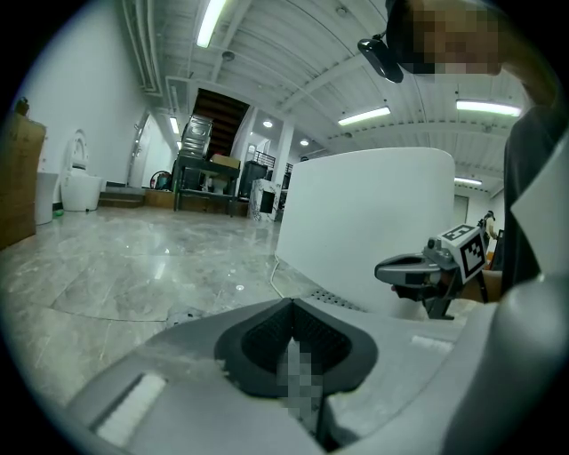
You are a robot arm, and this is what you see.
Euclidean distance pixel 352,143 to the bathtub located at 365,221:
4614 mm
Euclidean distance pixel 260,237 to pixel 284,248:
478 mm
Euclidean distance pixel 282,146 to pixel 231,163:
1262 mm
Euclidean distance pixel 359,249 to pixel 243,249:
642 mm
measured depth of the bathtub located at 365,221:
407 mm
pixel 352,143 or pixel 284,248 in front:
Pixel 284,248
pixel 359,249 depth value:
417 mm
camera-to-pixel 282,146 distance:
2838 mm
